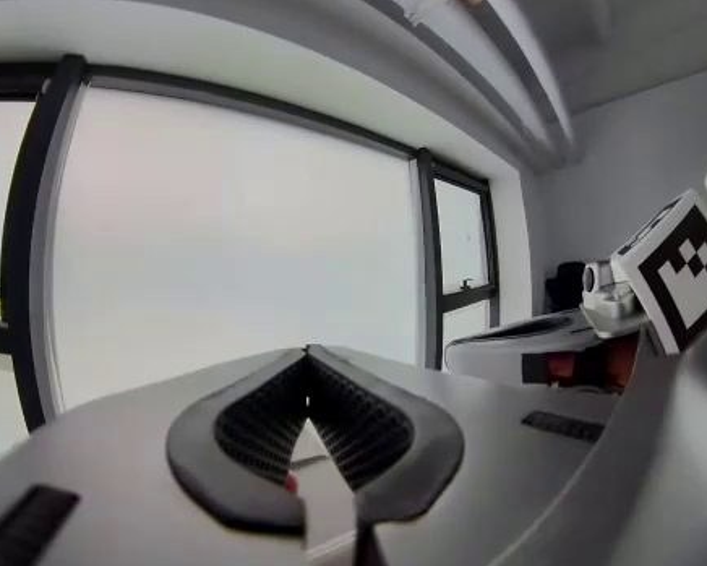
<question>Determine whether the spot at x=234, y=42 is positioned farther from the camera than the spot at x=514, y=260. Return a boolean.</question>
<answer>false</answer>
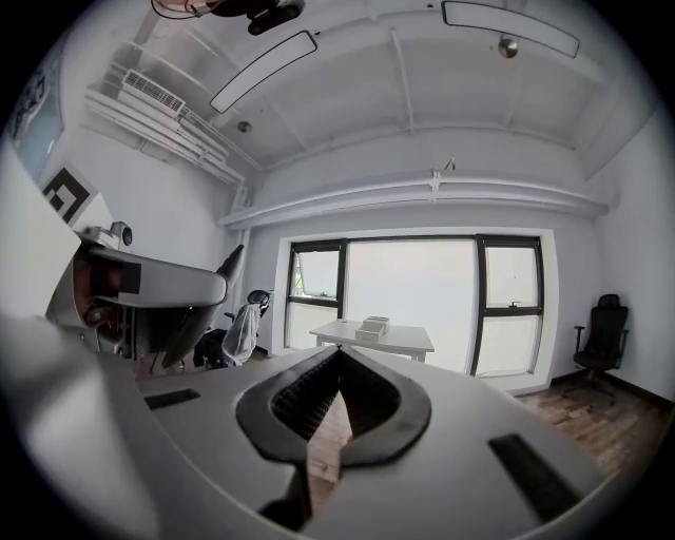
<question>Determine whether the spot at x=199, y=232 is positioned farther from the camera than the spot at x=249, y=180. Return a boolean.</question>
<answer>false</answer>
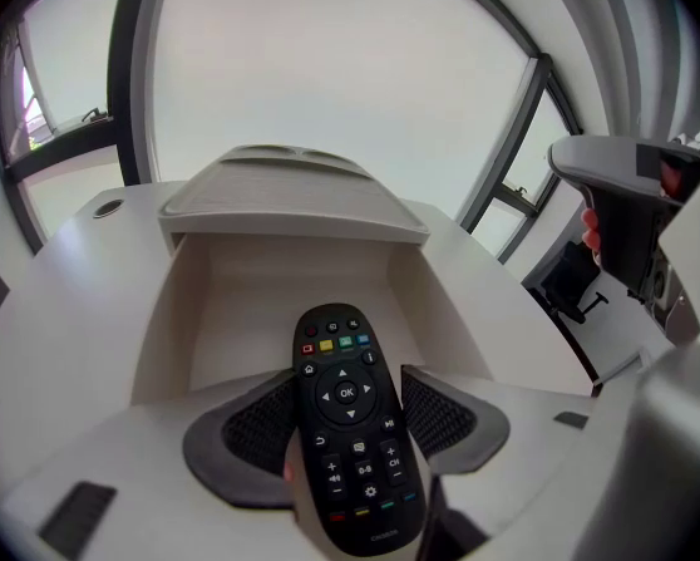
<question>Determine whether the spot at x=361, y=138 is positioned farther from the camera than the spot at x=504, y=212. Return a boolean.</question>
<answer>false</answer>
